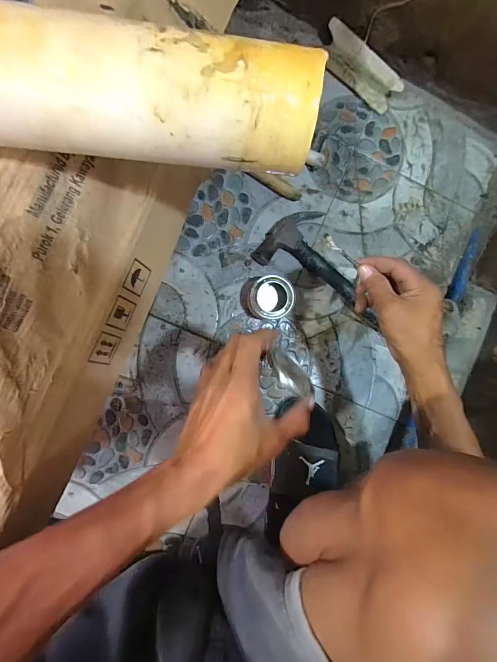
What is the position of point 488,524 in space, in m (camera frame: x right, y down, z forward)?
(0.097, 0.078, 0.133)

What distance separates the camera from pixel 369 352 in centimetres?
58.6

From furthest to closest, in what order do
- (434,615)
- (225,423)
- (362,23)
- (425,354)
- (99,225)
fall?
1. (362,23)
2. (425,354)
3. (225,423)
4. (99,225)
5. (434,615)

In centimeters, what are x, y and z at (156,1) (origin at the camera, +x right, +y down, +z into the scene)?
(-6.1, -21.8, 21.8)

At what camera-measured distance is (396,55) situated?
543mm

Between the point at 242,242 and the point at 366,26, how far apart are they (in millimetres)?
376

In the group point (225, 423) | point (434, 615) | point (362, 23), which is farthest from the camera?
point (362, 23)

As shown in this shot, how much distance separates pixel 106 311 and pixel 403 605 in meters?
0.232

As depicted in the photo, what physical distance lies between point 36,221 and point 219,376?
0.569 feet

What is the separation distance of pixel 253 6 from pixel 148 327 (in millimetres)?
549

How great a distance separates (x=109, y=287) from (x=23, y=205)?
0.224 feet

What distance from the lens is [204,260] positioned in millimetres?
548

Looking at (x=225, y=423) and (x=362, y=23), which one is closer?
(x=225, y=423)

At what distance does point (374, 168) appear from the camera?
0.578 m

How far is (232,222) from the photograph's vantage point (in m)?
0.554

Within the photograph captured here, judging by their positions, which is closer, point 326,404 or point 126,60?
point 126,60

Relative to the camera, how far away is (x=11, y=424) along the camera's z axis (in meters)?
0.203

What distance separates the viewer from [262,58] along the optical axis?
0.479 ft

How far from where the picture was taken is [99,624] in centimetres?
28.7

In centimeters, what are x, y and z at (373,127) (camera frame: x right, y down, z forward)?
(21.7, -35.2, 57.2)

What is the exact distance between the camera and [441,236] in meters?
0.594

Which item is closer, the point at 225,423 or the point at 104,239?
the point at 104,239

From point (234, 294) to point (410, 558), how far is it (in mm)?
455
